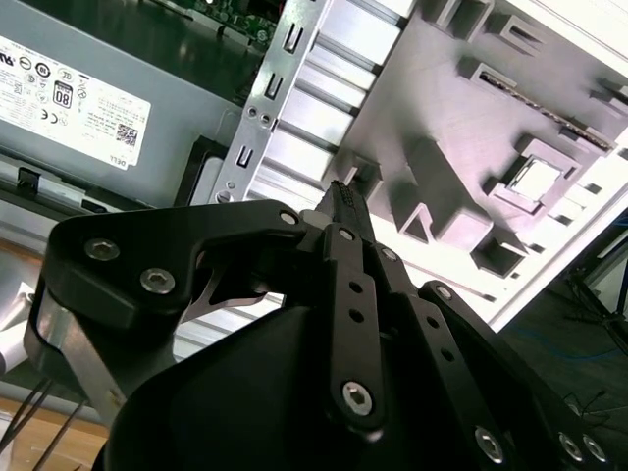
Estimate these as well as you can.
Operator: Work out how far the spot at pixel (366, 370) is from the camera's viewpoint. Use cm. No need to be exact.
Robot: about 7 cm
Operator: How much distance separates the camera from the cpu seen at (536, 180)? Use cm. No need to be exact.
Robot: about 36 cm
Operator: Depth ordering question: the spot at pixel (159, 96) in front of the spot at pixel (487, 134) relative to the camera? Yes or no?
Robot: yes
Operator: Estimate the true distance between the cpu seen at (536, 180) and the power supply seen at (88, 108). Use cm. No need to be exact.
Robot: about 36 cm
